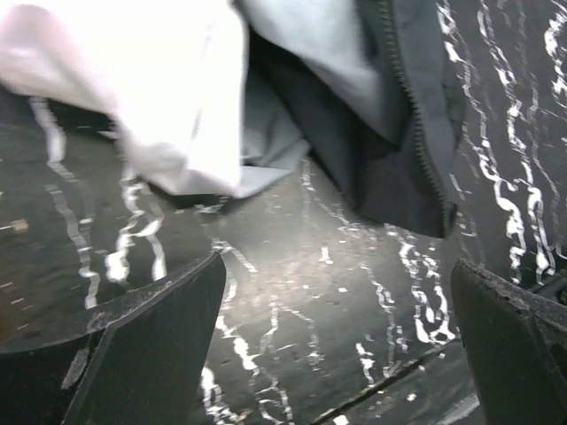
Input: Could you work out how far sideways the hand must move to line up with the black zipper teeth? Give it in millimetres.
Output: right 55
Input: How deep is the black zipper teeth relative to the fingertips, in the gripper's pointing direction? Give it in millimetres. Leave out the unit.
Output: 104
